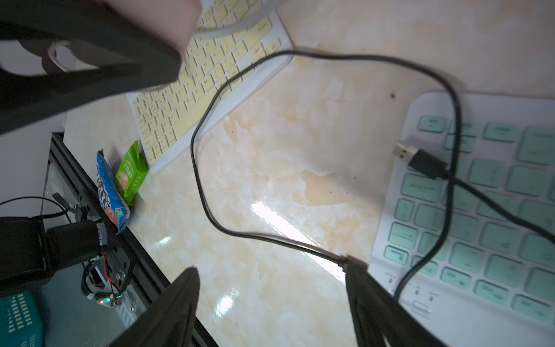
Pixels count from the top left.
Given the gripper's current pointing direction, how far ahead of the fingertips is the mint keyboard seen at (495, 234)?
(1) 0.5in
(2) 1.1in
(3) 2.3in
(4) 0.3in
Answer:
2
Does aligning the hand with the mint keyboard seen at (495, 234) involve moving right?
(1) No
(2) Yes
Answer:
2
